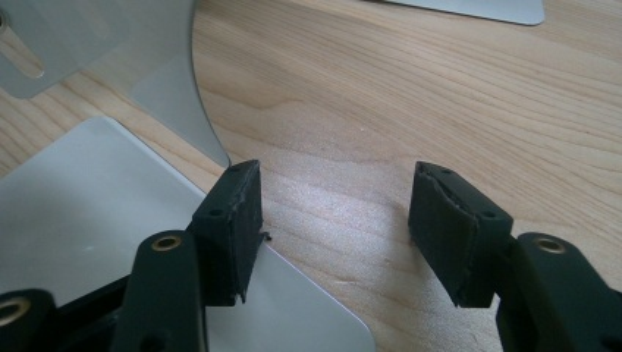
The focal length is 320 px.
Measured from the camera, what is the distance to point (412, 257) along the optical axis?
0.103 m

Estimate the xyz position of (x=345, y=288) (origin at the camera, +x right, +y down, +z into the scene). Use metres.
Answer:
(0.011, 0.035, 0.098)

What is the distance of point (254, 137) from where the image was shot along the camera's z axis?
12.6 cm

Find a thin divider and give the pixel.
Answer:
(169,88)

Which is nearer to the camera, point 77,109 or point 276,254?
point 276,254

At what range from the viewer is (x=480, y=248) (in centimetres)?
6.6

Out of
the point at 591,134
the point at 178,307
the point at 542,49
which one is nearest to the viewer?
the point at 178,307

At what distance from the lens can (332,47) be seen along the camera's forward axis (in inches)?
5.99

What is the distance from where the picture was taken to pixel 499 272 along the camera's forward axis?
67mm

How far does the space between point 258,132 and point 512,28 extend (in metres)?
0.141

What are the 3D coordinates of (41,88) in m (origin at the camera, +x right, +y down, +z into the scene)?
(-0.117, -0.038, 0.137)

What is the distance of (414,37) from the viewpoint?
0.514ft

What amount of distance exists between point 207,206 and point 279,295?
4.2 centimetres

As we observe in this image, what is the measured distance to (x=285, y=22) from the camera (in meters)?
0.161

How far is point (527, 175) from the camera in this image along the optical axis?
119 mm

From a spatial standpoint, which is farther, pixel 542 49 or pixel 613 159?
pixel 542 49

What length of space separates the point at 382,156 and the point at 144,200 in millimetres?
88

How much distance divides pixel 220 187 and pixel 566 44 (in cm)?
18.0
